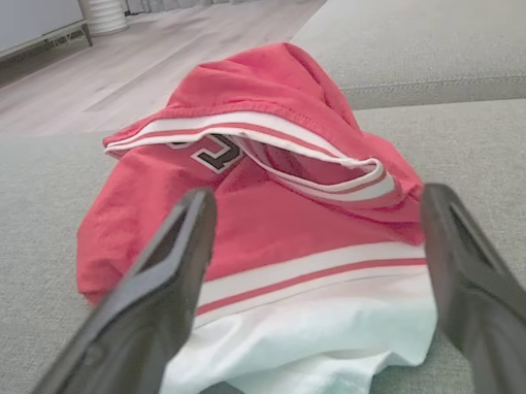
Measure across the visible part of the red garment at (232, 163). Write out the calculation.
True size ≈ 12.6 cm
Edge pixels: (209, 63), (265, 302)
Apparent size = sqrt((265 - 209)^2 + (302 - 63)^2) = 245 px
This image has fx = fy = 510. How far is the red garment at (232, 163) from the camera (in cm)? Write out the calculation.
Depth = focal length * true size / apparent size = 510 * 12.6 / 245 = 26.2 cm
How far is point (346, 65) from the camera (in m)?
0.738
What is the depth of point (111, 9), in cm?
347.2
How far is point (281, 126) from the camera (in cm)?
24.3
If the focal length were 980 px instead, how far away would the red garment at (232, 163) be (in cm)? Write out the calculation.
Depth = focal length * true size / apparent size = 980 * 12.6 / 245 = 50.4 cm
